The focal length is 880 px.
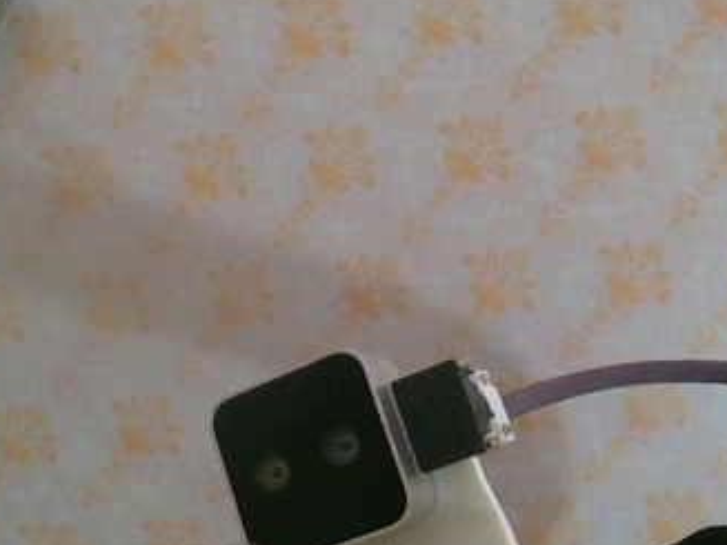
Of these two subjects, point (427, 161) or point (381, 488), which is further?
point (427, 161)

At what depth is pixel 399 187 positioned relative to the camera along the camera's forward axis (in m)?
0.63

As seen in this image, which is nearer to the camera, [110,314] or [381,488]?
[381,488]

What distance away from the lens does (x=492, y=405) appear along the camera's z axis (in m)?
0.21

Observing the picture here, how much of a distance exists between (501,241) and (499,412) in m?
0.42

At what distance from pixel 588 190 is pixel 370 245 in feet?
0.52

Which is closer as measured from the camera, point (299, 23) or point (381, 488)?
point (381, 488)

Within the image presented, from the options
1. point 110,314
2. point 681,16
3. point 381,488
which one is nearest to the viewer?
point 381,488

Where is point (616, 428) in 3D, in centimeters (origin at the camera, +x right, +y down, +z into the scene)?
(18.7, 11.4, 63.1)

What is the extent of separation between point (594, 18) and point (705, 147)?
4.65 inches

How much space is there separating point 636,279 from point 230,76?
322mm

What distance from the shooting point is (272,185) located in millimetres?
632

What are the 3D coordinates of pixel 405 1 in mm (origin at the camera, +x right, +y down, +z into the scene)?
(30, -186, 617)

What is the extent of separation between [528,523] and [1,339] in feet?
1.36

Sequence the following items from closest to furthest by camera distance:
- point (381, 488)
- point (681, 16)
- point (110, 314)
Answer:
point (381, 488), point (681, 16), point (110, 314)

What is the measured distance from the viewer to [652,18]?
60.7 cm

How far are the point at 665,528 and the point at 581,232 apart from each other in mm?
231

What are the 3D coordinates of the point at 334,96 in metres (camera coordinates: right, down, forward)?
(-0.020, -0.122, 0.625)

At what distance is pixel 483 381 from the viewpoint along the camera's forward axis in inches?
8.48

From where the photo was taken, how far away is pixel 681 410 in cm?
62.7

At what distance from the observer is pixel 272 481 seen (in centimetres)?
19.8

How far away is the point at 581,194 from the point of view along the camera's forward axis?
0.62m

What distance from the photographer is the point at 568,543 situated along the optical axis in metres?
0.64
